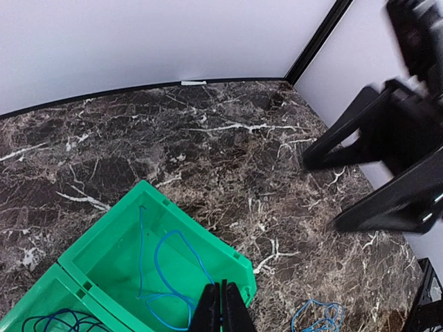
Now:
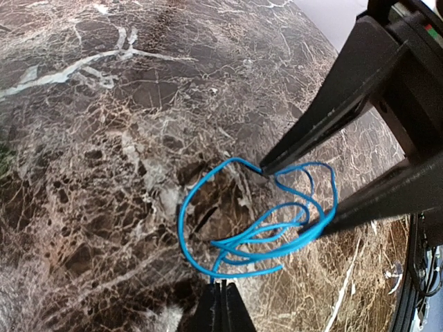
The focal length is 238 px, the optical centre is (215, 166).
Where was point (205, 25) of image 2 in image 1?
[303, 226]
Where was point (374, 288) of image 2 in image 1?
out of view
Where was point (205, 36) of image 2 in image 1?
[303, 234]
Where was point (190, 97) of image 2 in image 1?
[298, 273]
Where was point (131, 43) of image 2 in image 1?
[277, 249]
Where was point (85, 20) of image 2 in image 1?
[257, 237]
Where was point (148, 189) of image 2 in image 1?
[286, 309]
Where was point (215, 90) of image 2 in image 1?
[307, 267]
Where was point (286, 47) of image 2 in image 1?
hidden
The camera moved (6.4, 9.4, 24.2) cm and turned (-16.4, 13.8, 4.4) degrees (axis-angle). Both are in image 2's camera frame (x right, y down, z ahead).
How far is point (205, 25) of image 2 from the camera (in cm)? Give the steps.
Match in image 1: (303, 226)
Lens distortion: too large to triangulate
Estimated depth ~ 17.2 cm
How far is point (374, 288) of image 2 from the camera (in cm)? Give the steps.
Match in image 1: out of view, so can't triangulate
Estimated depth ~ 16.4 cm
